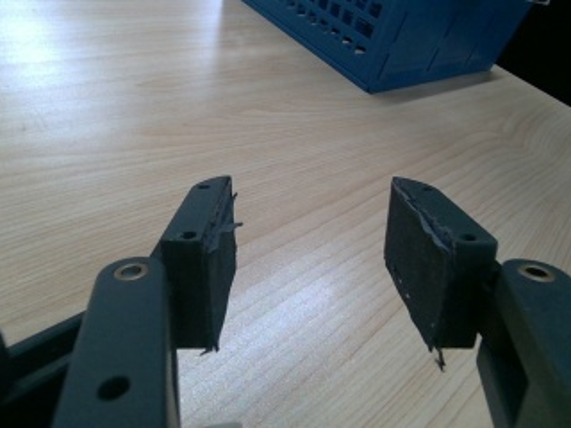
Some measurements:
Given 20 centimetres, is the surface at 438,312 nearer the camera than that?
Yes
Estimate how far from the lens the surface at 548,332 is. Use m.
0.057
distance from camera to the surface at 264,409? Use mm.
150
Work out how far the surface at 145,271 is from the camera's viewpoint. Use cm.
7.3
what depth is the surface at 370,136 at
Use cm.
31.2
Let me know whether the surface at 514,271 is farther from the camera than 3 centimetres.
Yes
